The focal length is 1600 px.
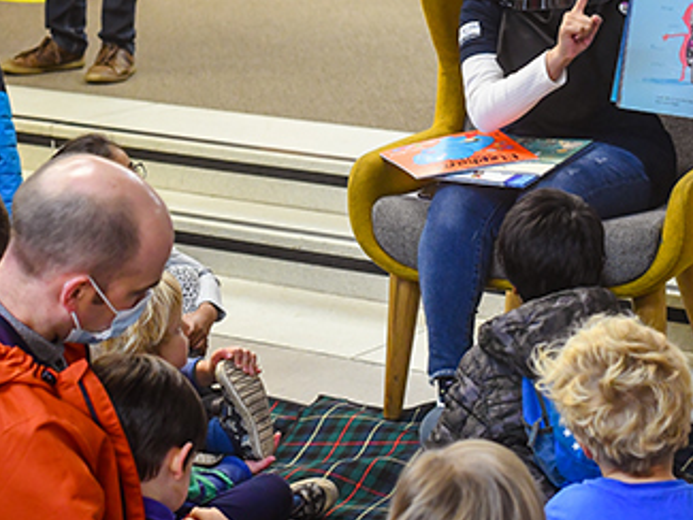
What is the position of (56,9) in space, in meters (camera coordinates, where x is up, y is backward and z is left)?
(0.83, -5.41, 0.96)

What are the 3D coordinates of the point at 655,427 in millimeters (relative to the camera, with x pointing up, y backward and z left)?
(-198, -1875, -365)

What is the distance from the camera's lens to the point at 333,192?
13.8 ft

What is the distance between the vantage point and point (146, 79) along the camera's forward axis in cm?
535

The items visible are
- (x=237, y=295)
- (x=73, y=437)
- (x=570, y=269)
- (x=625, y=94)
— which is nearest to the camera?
(x=73, y=437)

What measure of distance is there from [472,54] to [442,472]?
1.80 metres

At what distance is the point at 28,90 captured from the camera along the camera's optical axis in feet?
16.8

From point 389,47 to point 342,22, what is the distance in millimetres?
486

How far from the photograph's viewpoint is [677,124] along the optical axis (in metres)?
3.40

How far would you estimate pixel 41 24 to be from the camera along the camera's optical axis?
617cm

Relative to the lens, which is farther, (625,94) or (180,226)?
(180,226)

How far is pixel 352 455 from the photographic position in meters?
3.16

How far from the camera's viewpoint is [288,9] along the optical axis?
21.3 feet

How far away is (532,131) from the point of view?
325 cm

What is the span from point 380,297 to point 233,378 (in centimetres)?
124

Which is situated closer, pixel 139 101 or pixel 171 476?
pixel 171 476

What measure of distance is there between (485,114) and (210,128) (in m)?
1.62

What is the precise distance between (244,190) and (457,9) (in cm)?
115

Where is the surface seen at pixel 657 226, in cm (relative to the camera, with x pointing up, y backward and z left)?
(6, -292, -57)

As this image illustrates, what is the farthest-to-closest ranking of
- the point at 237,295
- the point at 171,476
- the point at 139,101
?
the point at 139,101, the point at 237,295, the point at 171,476

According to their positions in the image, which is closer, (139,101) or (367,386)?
(367,386)

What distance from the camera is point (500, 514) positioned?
4.76 feet

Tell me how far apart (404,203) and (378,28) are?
3095mm
